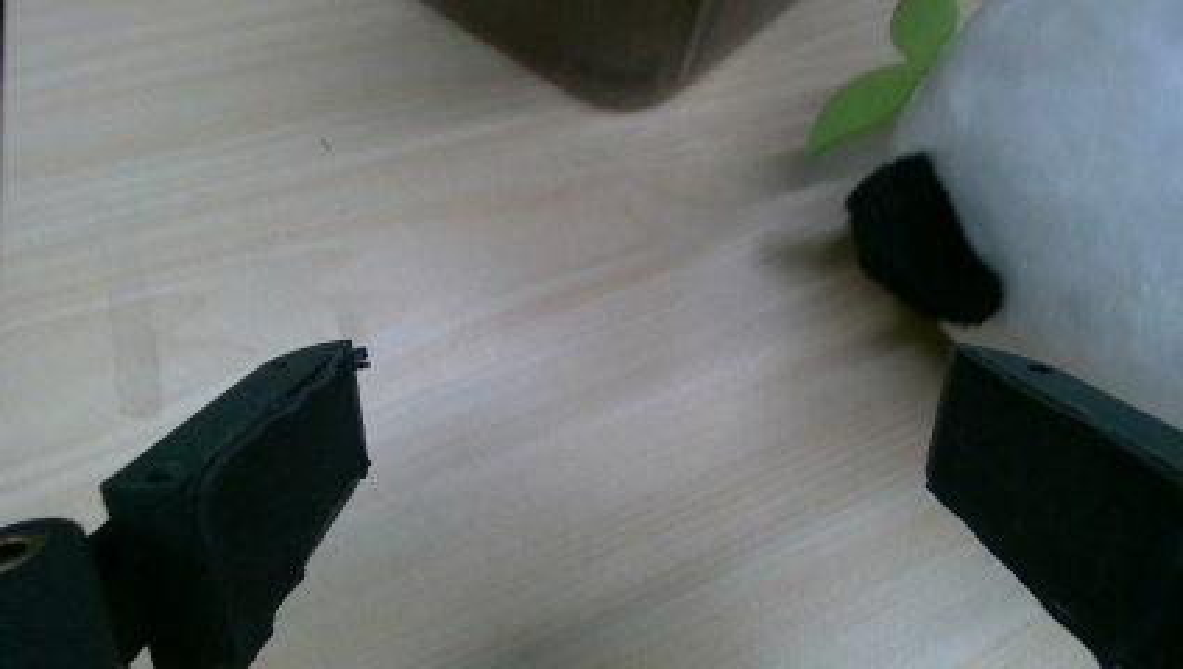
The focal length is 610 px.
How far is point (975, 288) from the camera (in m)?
0.123
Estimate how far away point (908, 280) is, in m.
0.127
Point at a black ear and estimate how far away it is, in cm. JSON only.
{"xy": [922, 243], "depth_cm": 12.8}
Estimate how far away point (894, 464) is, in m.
0.151
